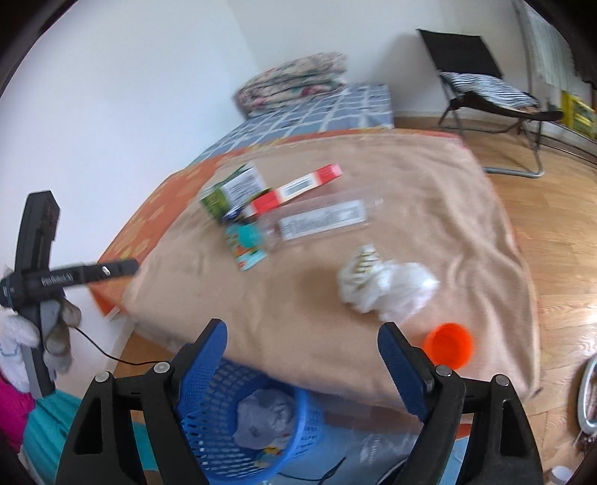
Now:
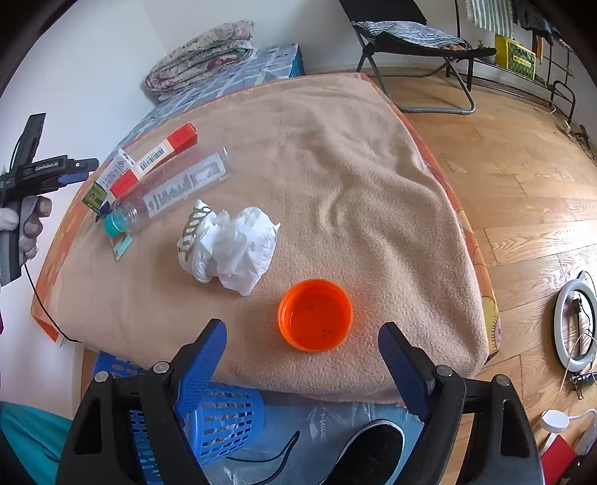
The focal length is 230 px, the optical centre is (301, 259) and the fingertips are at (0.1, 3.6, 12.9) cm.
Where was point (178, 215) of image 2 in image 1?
[324, 246]
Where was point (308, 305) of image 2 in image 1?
[439, 340]
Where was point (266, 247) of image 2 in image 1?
[427, 295]
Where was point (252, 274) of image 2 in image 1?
[408, 312]
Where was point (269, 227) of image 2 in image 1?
[434, 282]
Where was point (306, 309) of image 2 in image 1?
[438, 343]
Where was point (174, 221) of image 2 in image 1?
[319, 251]
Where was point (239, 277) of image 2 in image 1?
[398, 313]
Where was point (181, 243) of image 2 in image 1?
[352, 277]
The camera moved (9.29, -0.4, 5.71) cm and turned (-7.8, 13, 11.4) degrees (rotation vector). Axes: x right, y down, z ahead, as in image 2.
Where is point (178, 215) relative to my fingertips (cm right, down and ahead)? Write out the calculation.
Same point in image 1: (324, 246)
Lens distortion: too large to triangulate
Depth ≈ 23.3 cm
Right of the camera ≈ -14.0 cm
Down from the camera ≈ -5.0 cm
Offset = (right, down, depth) - fingertips = (-14.0, -5.0, 23.3) - (0.1, 3.6, 12.9) = (-14.1, -8.6, 10.4) cm
Between the fingers? no
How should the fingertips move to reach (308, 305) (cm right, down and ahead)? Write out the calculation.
Same point in image 1: (439, 340)
Lens distortion: too large to triangulate
Depth ≈ 14.8 cm
Right of the camera = (x - centre x) · depth / focal length = (308 - 301) · 14.8 / 230 = 0.5 cm
Down from the camera = (y - centre y) · depth / focal length = (305 - 259) · 14.8 / 230 = 3.0 cm
Offset = (right, down, depth) - fingertips = (0.5, 3.0, 14.8) - (0.1, 3.6, 12.9) = (0.4, -0.6, 1.9) cm
Between the fingers? no
